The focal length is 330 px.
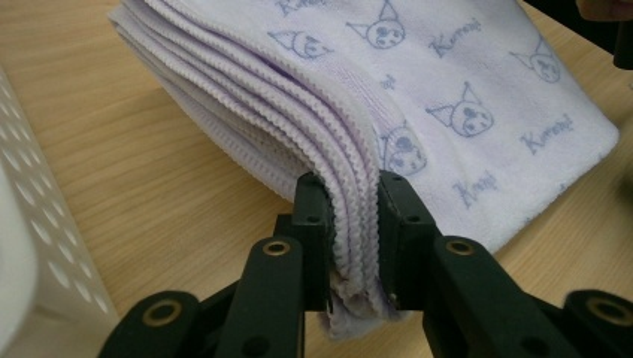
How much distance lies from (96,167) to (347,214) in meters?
0.14

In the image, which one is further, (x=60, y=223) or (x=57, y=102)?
(x=57, y=102)

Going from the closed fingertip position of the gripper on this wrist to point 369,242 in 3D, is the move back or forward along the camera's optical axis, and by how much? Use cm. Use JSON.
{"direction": "back", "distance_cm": 2.2}

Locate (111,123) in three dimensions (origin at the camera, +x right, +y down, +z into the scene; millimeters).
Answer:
(-115, -31, 179)

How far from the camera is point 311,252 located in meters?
0.08

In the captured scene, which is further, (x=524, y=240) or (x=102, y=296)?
(x=524, y=240)

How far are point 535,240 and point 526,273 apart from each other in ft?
0.07

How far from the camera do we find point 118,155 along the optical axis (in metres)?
0.17

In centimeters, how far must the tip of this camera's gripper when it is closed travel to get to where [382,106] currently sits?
3.6

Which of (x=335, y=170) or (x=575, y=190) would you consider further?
(x=575, y=190)

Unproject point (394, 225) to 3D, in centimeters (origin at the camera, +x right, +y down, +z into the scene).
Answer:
(1.9, 1.1, 7.8)

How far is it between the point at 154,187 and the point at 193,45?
88 millimetres

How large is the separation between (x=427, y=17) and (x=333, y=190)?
0.13 meters

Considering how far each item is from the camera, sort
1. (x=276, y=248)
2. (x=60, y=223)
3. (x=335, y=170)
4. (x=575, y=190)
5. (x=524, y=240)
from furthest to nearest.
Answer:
(x=575, y=190)
(x=524, y=240)
(x=60, y=223)
(x=335, y=170)
(x=276, y=248)

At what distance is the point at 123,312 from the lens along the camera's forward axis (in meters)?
0.13

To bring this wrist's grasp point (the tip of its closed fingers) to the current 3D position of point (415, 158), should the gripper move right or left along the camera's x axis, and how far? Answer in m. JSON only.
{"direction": "right", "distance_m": 0.024}

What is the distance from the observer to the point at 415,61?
0.15 metres

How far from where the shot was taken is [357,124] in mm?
95

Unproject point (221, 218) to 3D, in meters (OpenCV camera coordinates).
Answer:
(-0.047, 0.019, 0.160)

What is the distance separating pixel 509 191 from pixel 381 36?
0.09 metres

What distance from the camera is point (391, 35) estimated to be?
15.7 cm

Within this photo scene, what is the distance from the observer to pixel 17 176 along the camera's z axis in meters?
0.10

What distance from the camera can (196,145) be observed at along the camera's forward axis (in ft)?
0.59

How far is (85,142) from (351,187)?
0.16m

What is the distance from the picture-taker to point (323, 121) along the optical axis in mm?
95

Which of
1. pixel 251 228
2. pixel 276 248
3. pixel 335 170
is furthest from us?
pixel 251 228

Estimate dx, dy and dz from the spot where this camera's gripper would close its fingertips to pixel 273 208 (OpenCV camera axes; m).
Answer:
(-0.032, 0.007, 0.054)
